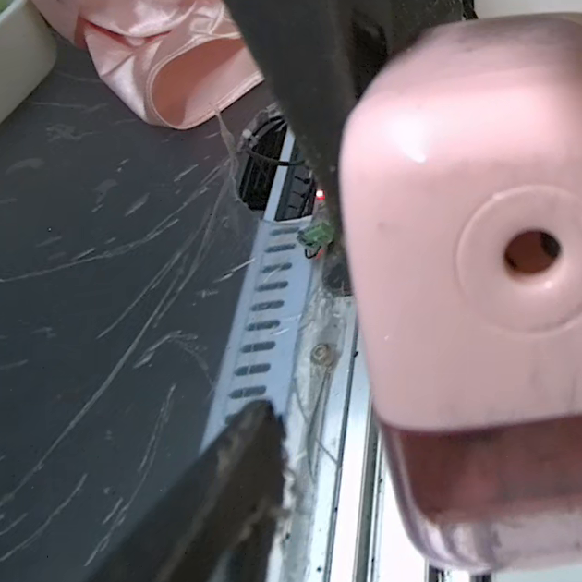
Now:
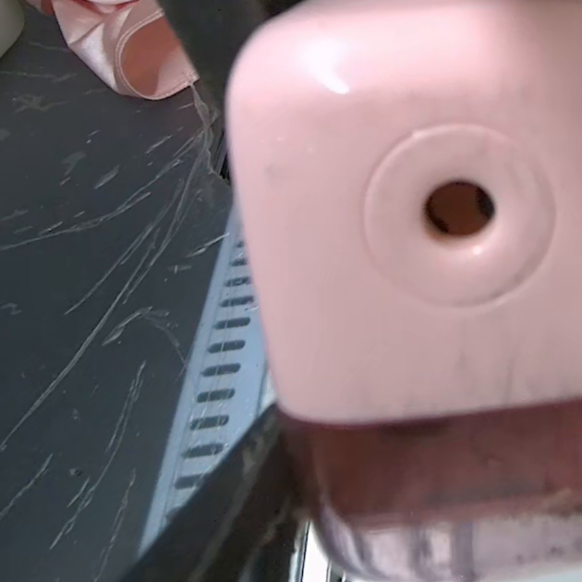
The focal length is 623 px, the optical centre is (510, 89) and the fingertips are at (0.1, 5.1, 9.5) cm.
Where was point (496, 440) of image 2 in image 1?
[551, 445]
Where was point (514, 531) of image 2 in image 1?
[572, 522]
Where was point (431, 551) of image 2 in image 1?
[500, 541]
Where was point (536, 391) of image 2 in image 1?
out of view
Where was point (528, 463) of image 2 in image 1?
[580, 464]
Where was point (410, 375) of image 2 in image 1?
[491, 390]
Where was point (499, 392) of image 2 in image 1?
[564, 402]
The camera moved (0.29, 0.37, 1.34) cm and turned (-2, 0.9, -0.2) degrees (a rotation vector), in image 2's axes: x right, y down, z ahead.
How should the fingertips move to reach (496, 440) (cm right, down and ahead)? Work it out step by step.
In image 1: (551, 445)
Lens distortion: small, but non-square pixels can throw off triangulation
Estimated depth: about 8.1 cm
Right of the camera: about -0.2 cm
Down from the camera: about 4.2 cm
Offset = (right, down, depth) - fingertips = (-0.2, 4.2, 8.1) - (0.1, 5.1, 9.5) = (-0.3, -0.9, -1.4) cm
Would closing now pinch that exact spot? maybe
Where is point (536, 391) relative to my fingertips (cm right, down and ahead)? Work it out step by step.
In image 1: out of view, so can't triangulate
Estimated depth: about 7.9 cm
Right of the camera: about 0.3 cm
Down from the camera: about 3.6 cm
Offset = (right, down, depth) - fingertips = (0.3, 3.6, 7.9) - (0.1, 5.1, 9.5) = (0.2, -1.5, -1.6) cm
Would closing now pinch that exact spot? no
